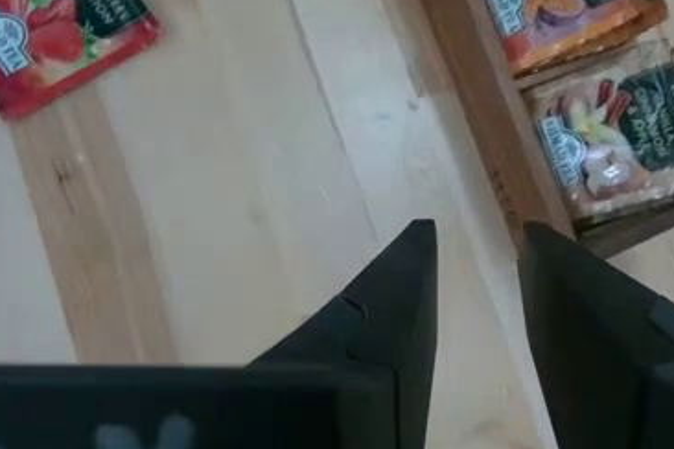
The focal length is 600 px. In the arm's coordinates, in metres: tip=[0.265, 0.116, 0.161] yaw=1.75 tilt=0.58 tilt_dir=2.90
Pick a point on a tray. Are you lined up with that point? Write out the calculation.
Tray: pixel (464, 61)
Where the gripper would land: (344, 239)
Offset right in the image ≈ 0.053 m
Offset up in the image ≈ 0.086 m
Image right, in the arm's axes = (cos(yaw), sin(yaw)) = (cos(1.75), sin(1.75)) = (-0.178, 0.984)
Image up, in the arm's axes = (-sin(yaw), cos(yaw)) = (-0.984, -0.178)
Move = offset right · image right + offset up · image up = 0.053 · (-0.178, 0.984) + 0.086 · (-0.984, -0.178) = (-0.094, 0.037) m
New position = tip + move = (0.265, 0.116) + (-0.094, 0.037) = (0.171, 0.153) m
Distance to move = √((-0.094)² + 0.037²) = 0.101 m
Lined up (within 0.02 m)? 0.101 ≥ 0.02, so no
